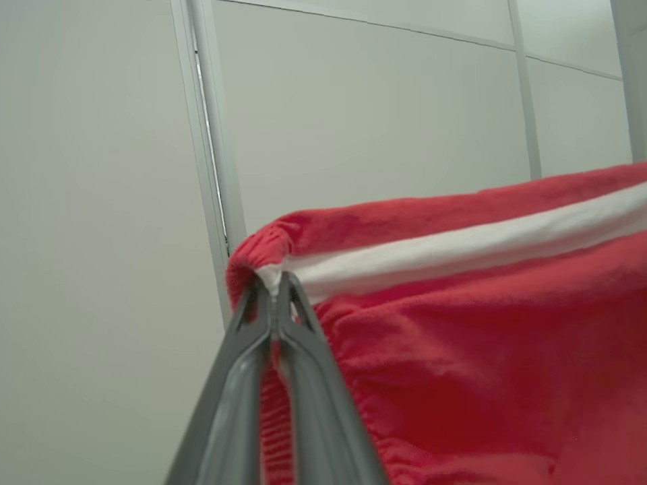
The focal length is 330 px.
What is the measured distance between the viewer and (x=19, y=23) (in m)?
0.43

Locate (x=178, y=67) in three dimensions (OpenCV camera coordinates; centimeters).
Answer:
(-25.2, -30.8, 56.0)

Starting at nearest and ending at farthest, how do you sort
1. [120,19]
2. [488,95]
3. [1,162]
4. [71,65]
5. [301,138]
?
1. [1,162]
2. [71,65]
3. [120,19]
4. [301,138]
5. [488,95]

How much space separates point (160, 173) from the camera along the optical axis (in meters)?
0.54

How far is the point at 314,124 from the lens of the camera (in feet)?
2.31

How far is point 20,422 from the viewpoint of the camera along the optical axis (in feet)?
1.32

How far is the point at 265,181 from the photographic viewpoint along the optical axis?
0.64 metres

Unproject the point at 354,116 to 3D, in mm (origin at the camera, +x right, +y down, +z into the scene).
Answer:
(67, -280, 762)

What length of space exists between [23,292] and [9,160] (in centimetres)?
19.2

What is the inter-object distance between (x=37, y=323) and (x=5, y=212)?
0.549 feet

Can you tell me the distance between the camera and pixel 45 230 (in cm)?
43.9

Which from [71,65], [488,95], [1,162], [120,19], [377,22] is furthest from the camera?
[488,95]

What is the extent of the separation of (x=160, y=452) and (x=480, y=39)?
128.6cm

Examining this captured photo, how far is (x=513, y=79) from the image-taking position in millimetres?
1108

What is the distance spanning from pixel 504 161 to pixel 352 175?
581 mm

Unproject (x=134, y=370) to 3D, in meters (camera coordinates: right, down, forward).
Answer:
(-0.307, 0.211, 0.496)

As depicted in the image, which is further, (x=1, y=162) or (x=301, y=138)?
(x=301, y=138)

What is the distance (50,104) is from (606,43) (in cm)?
169.5

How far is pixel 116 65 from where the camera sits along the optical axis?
0.51m

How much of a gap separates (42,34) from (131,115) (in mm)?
167

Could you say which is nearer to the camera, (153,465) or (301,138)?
(153,465)

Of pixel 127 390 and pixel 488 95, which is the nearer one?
pixel 127 390

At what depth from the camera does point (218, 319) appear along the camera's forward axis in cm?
58.2
